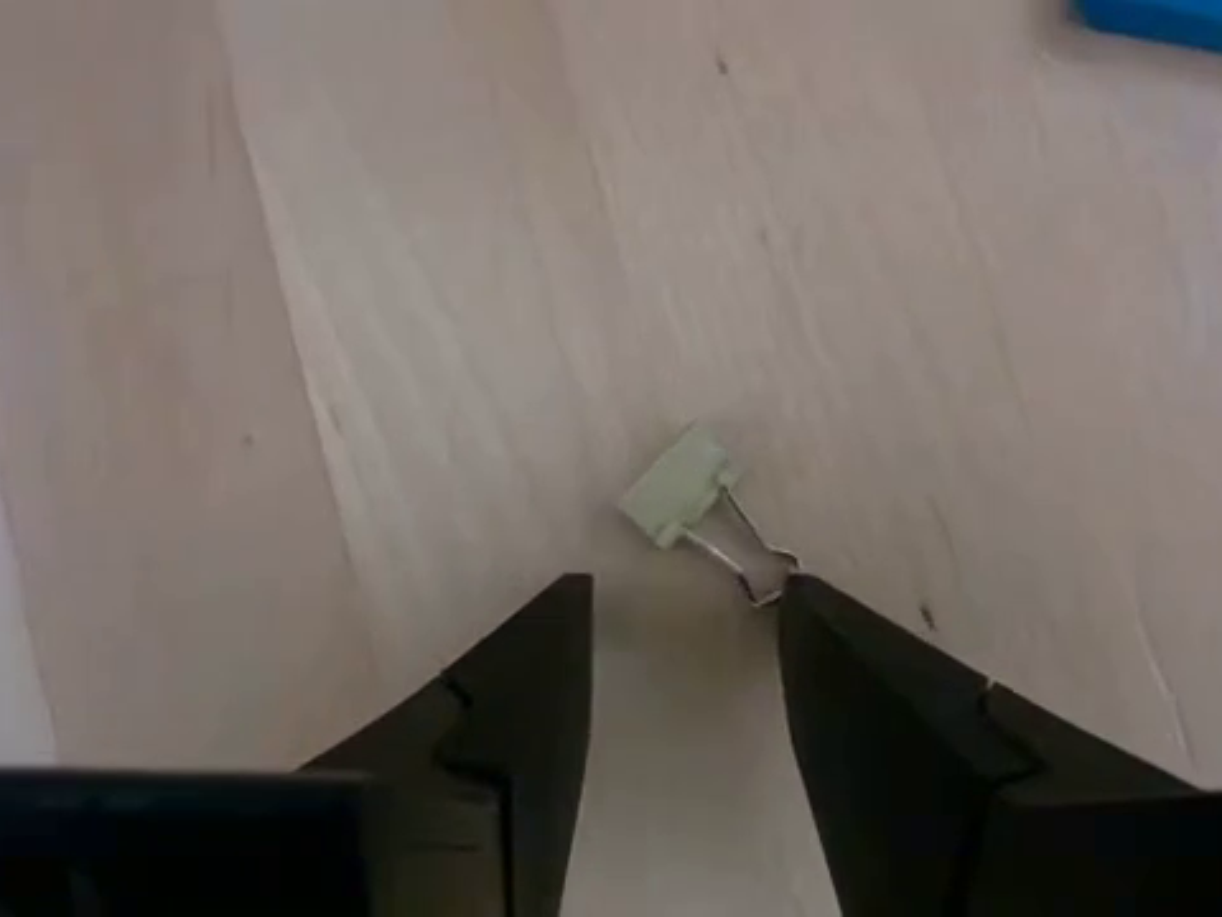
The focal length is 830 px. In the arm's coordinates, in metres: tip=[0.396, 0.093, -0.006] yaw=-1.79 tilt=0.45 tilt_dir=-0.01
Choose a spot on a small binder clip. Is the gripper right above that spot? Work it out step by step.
Small binder clip: pixel (693, 475)
Where the gripper would land: (689, 609)
Offset right in the image ≈ 0.001 m
Offset up in the image ≈ 0.018 m
Image right, in the arm's axes = (cos(yaw), sin(yaw)) = (cos(-1.79), sin(-1.79)) = (-0.217, -0.976)
Image up, in the arm's axes = (-sin(yaw), cos(yaw)) = (0.976, -0.217)
Move = offset right × image right + offset up × image up = 0.001 × (-0.217, -0.976) + 0.018 × (0.976, -0.217) = (0.017, -0.005) m
Target = tip + move = (0.396, 0.093) + (0.017, -0.005) = (0.413, 0.088) m
Length of the move = √(0.017² + (-0.005)²) = 0.018 m
Lined up (within 0.02 m)? 0.018 < 0.02, so yes
